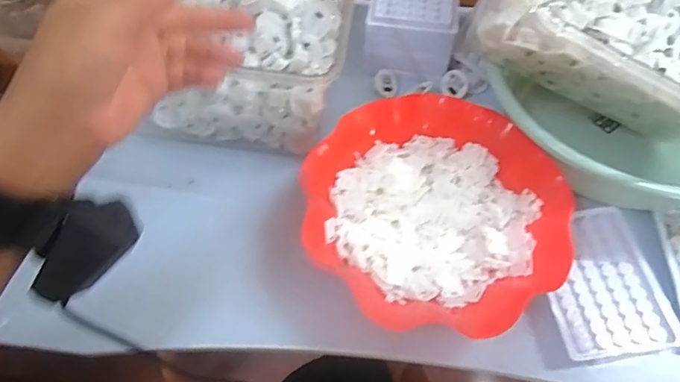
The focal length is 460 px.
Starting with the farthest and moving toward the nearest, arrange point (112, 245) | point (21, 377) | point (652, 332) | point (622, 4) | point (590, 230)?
point (21, 377), point (590, 230), point (652, 332), point (622, 4), point (112, 245)

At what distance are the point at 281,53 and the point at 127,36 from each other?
18.9 centimetres

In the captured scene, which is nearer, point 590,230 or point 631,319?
point 631,319

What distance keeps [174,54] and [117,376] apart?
1.065 m

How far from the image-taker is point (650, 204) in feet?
1.433

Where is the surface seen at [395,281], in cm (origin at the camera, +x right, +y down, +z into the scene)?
(4.8, 7.8, 39.5)

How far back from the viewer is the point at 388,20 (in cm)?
49.4

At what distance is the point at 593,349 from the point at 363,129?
0.276 meters

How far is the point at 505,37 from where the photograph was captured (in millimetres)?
361

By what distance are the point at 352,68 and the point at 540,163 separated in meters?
0.239

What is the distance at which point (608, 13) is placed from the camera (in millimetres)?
346

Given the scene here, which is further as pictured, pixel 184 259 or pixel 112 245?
pixel 184 259

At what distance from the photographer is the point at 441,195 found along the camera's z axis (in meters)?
0.430

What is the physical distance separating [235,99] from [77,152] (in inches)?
7.49

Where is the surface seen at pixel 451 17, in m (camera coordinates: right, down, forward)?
(0.120, -0.186, 0.492)

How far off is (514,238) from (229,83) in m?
0.289

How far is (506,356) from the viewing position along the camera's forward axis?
386mm

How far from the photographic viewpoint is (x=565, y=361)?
0.378 meters

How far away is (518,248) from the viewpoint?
0.395 meters

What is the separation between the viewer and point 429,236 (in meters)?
0.423

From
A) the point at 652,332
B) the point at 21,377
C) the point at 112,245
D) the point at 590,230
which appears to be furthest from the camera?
the point at 21,377

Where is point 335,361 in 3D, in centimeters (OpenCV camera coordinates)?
(-0.7, 25.1, 67.4)

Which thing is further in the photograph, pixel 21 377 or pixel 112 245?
pixel 21 377
